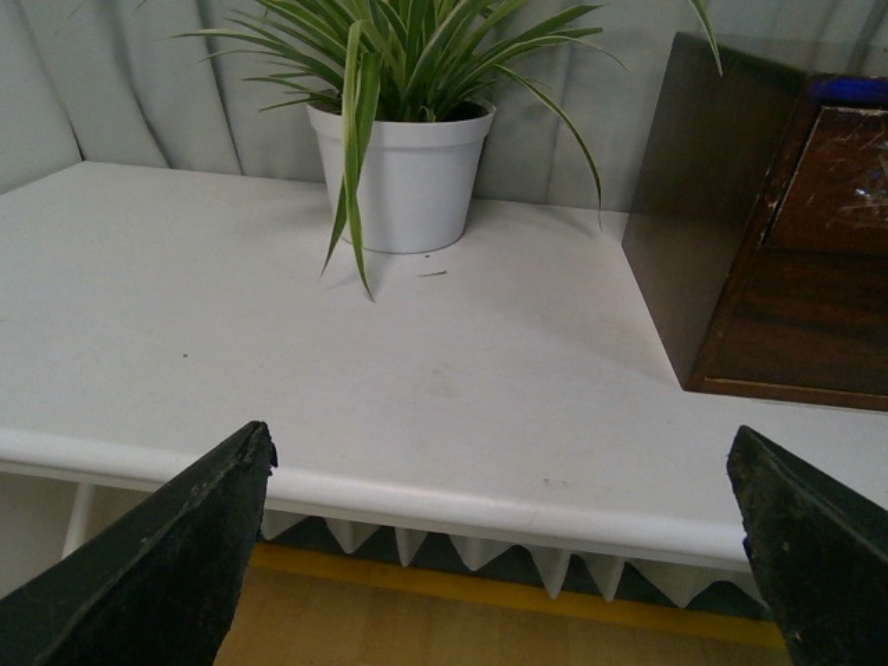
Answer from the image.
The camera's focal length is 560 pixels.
how far left or right do the fingers have to go to be in line with the drawer @ (x=834, y=211)
Tell me briefly. Answer: Approximately 8.4 inches right.
Ignoring left-right and up-down, how far ahead of the fingers along the gripper's axis is the drawer @ (x=834, y=211)? Tell me briefly. Answer: 9.0 inches along the approach axis.
